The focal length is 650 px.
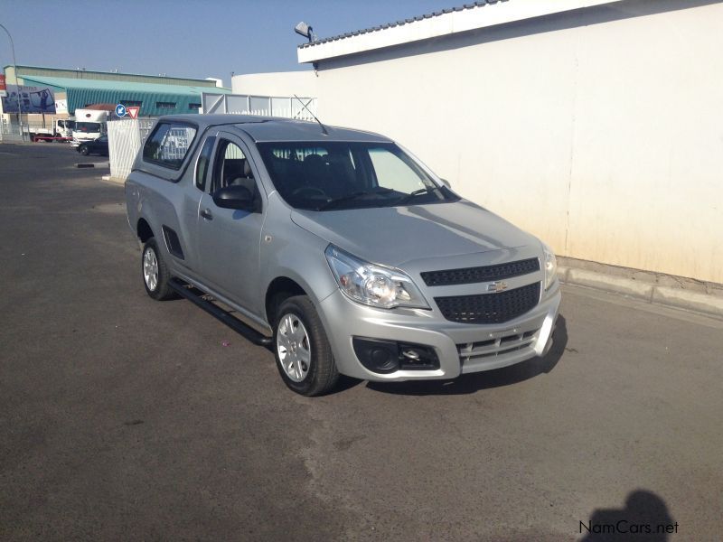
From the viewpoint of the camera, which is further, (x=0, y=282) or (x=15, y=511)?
(x=0, y=282)

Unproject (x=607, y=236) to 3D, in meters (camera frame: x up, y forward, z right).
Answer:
(0.44, 8.20, 3.09)

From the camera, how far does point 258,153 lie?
5.13 metres

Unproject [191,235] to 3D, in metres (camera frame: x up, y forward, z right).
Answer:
(0.32, 5.80, -1.51)

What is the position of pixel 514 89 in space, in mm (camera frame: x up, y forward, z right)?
(2515, 9062, 2126)

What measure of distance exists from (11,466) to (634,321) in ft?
18.4

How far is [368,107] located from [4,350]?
7902mm

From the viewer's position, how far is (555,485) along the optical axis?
3.53 m

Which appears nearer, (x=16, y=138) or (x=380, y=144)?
(x=380, y=144)

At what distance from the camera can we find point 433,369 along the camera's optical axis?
4.05 meters

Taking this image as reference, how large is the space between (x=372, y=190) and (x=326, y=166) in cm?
42

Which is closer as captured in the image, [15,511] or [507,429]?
[15,511]

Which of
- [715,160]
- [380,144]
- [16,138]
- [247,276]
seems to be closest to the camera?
[247,276]

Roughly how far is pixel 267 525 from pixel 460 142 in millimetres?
7817

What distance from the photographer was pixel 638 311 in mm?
6996

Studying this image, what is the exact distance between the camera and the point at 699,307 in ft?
22.9

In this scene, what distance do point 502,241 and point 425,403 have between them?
4.05 feet

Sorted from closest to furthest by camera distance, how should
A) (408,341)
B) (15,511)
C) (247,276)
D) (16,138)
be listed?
(15,511)
(408,341)
(247,276)
(16,138)

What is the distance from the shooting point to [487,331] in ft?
13.5

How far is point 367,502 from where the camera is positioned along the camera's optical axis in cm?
333

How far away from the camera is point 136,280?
7988mm

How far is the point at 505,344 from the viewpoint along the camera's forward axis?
4289 millimetres

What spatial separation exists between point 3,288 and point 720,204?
8.03m
